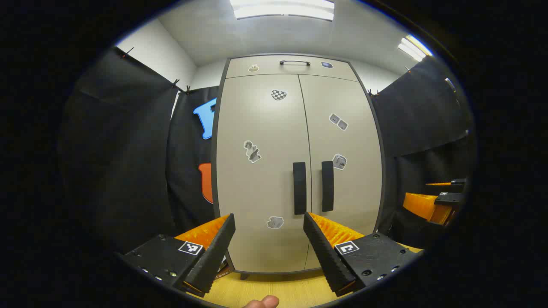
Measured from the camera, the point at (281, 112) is 357 millimetres away.
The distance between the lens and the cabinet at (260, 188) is 335 millimetres.
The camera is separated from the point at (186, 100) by 811 millimetres.
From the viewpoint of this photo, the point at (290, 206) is 331 millimetres away.
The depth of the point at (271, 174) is 340 millimetres.
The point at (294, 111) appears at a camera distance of 358 millimetres.
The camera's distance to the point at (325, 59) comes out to 401 millimetres.
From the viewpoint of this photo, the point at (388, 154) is 570 millimetres away.
